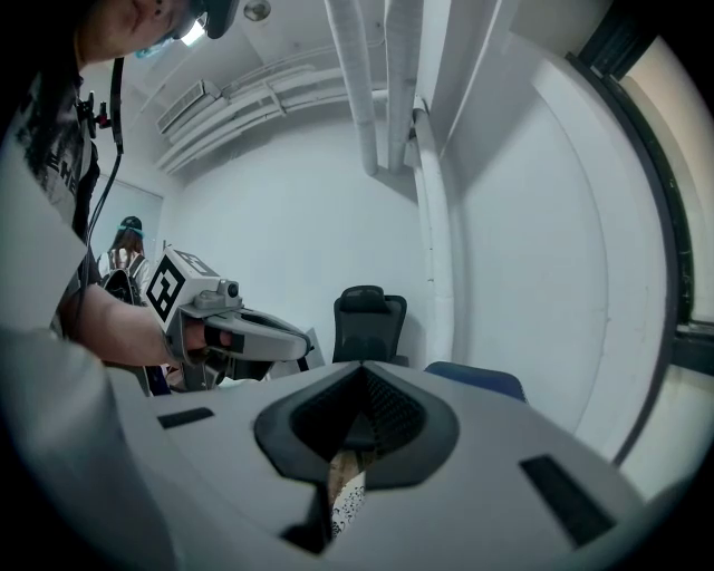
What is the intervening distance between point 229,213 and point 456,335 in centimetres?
159.8

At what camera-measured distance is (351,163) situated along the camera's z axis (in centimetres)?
87.1

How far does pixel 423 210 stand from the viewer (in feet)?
2.691

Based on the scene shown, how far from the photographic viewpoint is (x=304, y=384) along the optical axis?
0.260ft

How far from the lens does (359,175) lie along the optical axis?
34.17 inches

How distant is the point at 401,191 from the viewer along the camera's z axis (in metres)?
0.842

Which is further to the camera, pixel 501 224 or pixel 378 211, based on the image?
pixel 378 211

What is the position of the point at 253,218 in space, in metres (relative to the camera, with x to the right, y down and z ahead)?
(-0.717, -0.450, 0.956)

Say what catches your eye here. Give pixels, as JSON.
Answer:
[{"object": "cushion", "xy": [345, 501]}]

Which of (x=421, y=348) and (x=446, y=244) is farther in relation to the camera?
(x=421, y=348)

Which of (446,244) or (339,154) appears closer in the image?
(446,244)

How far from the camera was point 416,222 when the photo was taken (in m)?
0.839

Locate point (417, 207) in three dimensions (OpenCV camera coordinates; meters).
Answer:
(0.299, -0.420, 0.834)

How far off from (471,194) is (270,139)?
1.405 metres

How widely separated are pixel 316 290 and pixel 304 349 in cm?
77.3

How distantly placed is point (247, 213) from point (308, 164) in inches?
20.70

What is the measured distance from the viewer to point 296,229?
0.920 m

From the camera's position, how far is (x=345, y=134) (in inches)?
34.23
